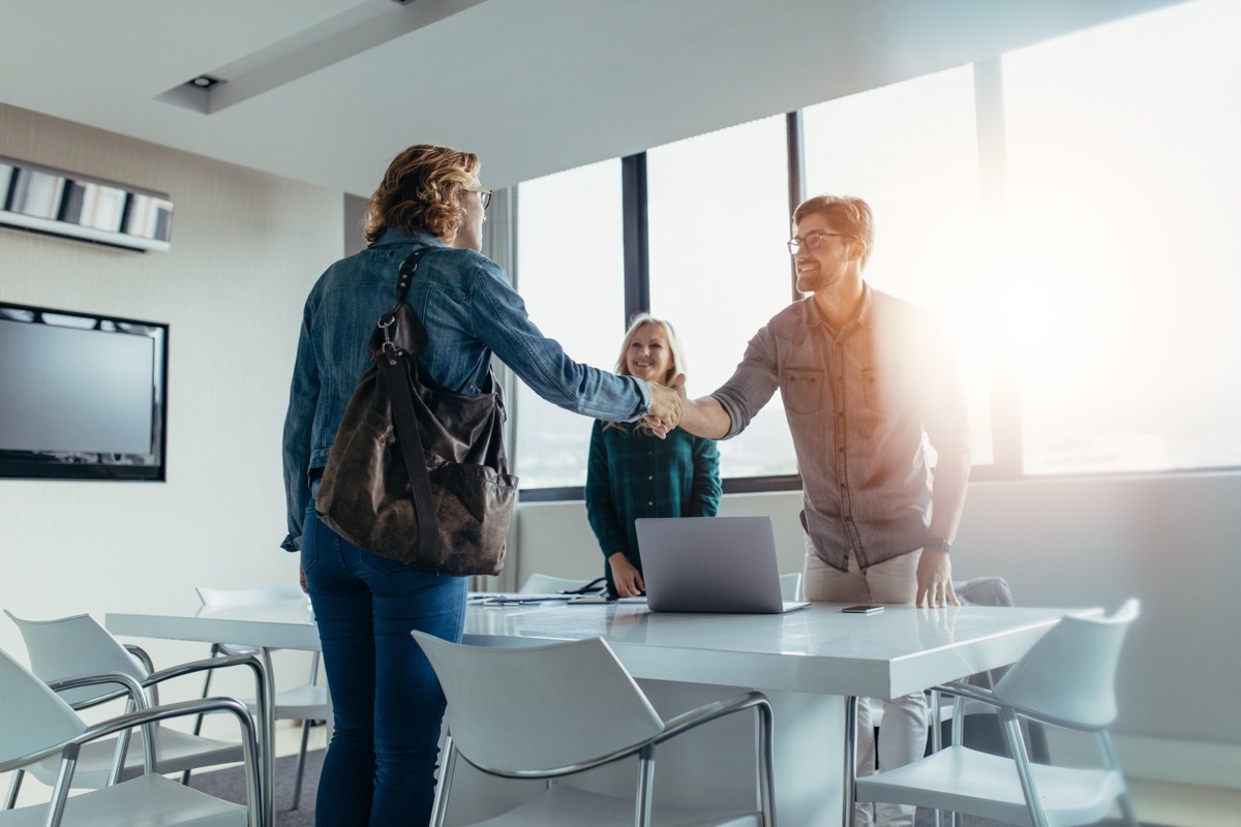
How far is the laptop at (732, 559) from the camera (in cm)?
202.0
